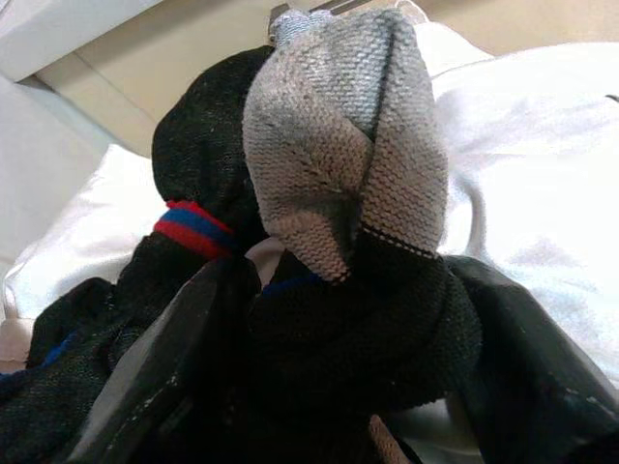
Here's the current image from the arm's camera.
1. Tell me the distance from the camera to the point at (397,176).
around 5.9 cm
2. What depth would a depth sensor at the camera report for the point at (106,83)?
around 35.3 cm
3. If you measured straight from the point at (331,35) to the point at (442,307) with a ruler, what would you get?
around 4.7 cm
